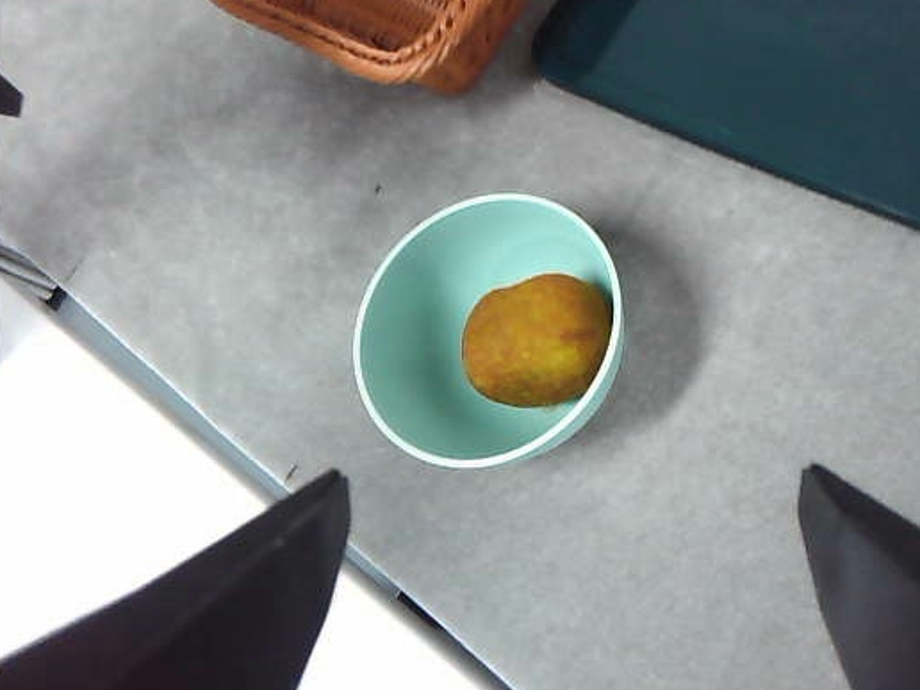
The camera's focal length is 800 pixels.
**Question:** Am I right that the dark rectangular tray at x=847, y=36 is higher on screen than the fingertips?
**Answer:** Yes

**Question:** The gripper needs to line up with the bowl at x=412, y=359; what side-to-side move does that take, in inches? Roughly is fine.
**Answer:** 3 inches left

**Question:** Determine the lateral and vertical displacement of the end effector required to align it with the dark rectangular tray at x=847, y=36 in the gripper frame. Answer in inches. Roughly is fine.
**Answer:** 5 inches right, then 2 inches up

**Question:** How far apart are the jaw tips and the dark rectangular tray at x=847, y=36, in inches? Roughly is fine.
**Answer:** About 13 inches

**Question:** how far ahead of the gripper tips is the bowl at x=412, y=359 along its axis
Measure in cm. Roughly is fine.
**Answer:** About 23 centimetres

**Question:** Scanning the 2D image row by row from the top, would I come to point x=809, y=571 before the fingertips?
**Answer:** No

